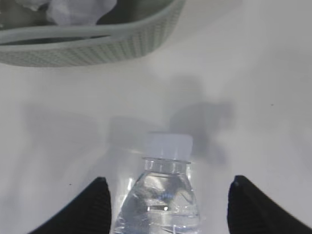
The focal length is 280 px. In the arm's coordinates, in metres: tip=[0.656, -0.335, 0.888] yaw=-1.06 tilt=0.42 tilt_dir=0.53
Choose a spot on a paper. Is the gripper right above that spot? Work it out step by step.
Paper: pixel (73, 11)
Spot straight below the gripper: (167, 164)
Error right in the image ≈ -0.060 m
Error up in the image ≈ 0.099 m
Image right, in the arm's axes = (cos(yaw), sin(yaw)) = (cos(-1.06), sin(-1.06)) = (0.489, -0.872)
Image up, in the arm's axes = (-sin(yaw), cos(yaw)) = (0.872, 0.489)
Move = error right × image right + error up × image up = -0.060 × (0.489, -0.872) + 0.099 × (0.872, 0.489) = (0.057, 0.101) m
Goal = tip + move = (0.656, -0.335) + (0.057, 0.101) = (0.713, -0.234) m
Length of the move = √(0.057² + 0.101²) = 0.116 m
Lined up (within 0.02 m)? 0.116 ≥ 0.02, so no
